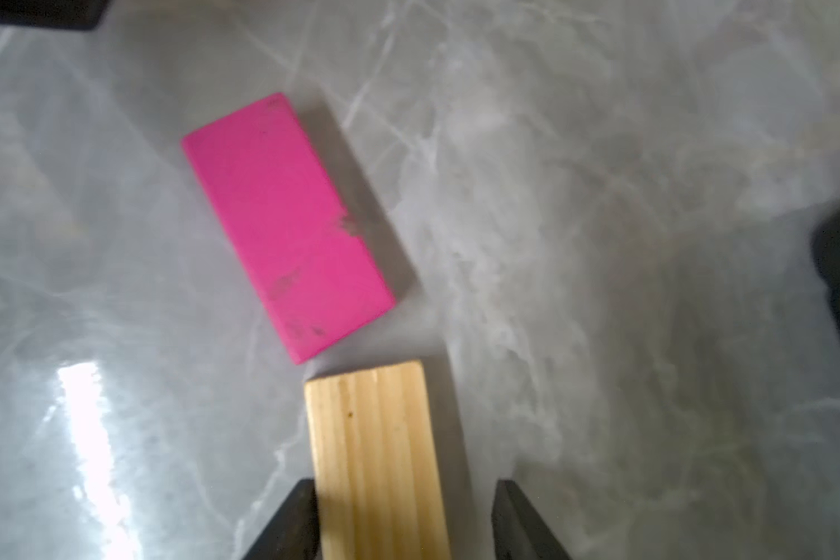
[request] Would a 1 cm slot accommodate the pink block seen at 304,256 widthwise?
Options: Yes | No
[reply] No
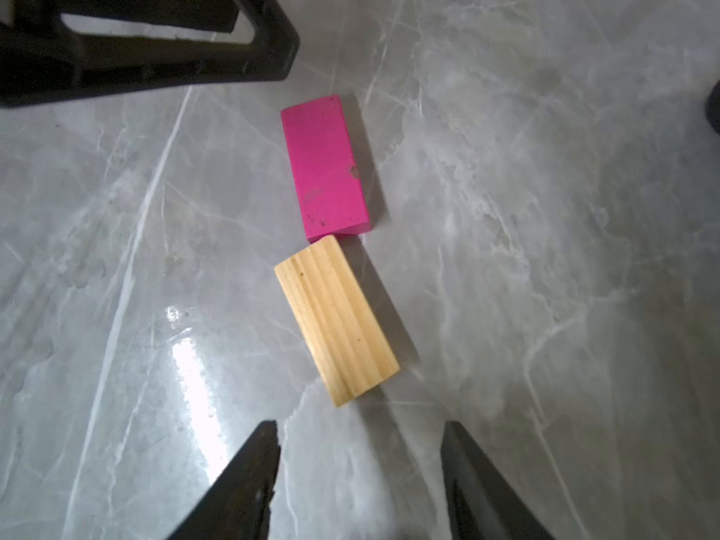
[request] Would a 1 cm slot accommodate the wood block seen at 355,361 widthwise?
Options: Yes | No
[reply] No
